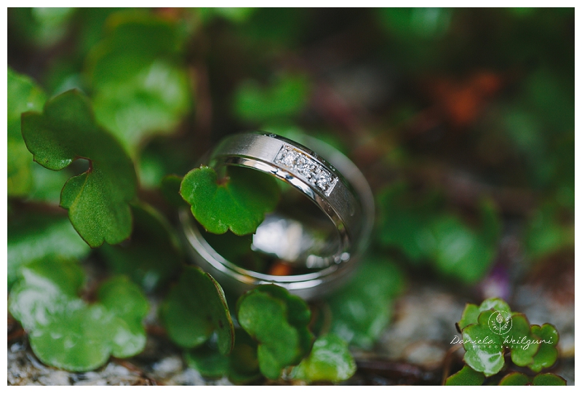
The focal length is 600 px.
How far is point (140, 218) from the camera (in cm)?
7.0
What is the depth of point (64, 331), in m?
0.069
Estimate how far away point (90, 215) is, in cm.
6.4
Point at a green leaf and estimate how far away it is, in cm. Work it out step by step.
Pixel: (102, 173)
Edge pixels: (50, 99), (121, 240)
Apparent size = √((121 - 50)² + (240 - 99)²) = 158 px
Physical size ≈ 1.7 cm
Distance from the camera = focal length × physical size / apparent size = 600 × 1.7 / 158 = 6.5 cm
